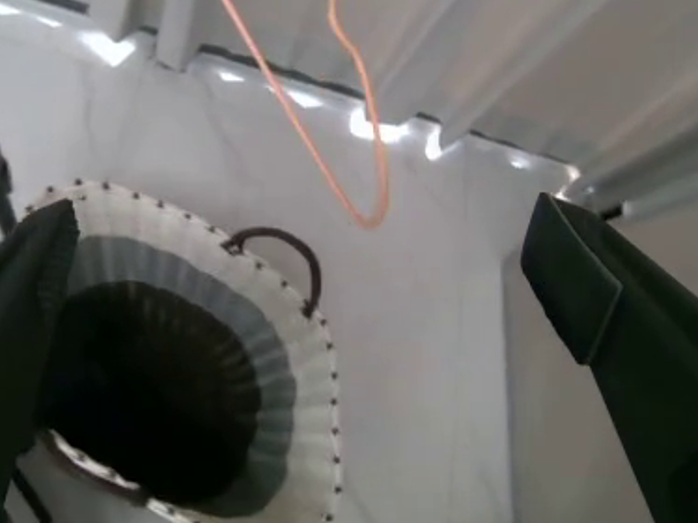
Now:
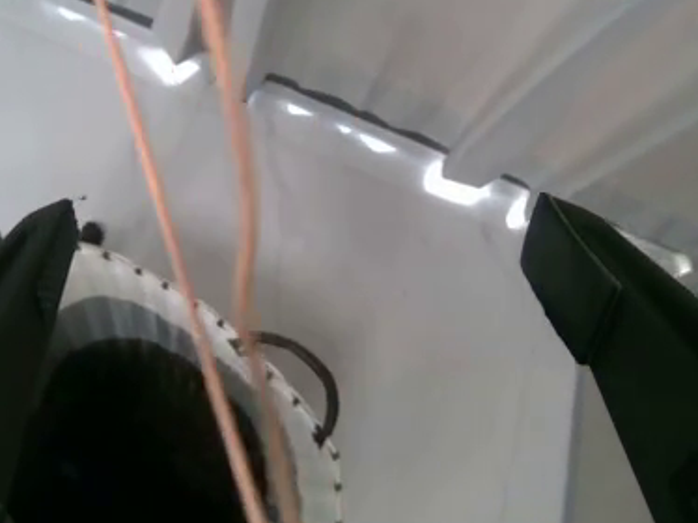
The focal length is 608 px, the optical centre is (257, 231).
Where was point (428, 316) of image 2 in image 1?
[369, 241]
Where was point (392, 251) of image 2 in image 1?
[331, 189]
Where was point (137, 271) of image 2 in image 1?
[134, 196]
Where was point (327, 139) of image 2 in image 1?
[260, 98]
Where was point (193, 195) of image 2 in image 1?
[147, 160]
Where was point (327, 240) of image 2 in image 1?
[273, 186]
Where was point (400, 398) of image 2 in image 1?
[356, 314]
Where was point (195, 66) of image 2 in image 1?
[131, 45]
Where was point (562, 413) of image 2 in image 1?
[492, 309]
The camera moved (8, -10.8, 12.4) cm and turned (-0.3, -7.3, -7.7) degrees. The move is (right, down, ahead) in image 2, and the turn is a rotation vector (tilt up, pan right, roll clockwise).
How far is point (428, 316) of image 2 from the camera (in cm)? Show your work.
Match in image 1: (369, 241)
Lens distortion: small
Corrected for the turn = (369, 241) rotated by (0.3, 7.3, 7.7) degrees = (449, 259)
Shift in y = 259 - 316 = -57 px
Pixels from centre = 259 - 231 = 28 px
Depth = (focal length * move down - pixels from centre * move ahead) / shift = (608 * (-10.8) - 28 * 12.4) / (-57) = (-6566.4 - 347.2) / (-57) = -6913.6 / (-57) = 121.3 cm
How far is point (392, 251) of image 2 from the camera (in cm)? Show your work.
Match in image 1: (331, 189)
Lens distortion: small
Corrected for the turn = (331, 189) rotated by (0.3, 7.3, 7.7) degrees = (416, 201)
Shift in y = 201 - 251 = -50 px
Pixels from centre = 201 - 231 = -30 px
Depth = (focal length * move down - pixels from centre * move ahead) / shift = (608 * (-10.8) - (-30) * 12.4) / (-50) = (-6566.4 - (-372)) / (-50) = -6194.4 / (-50) = 123.9 cm
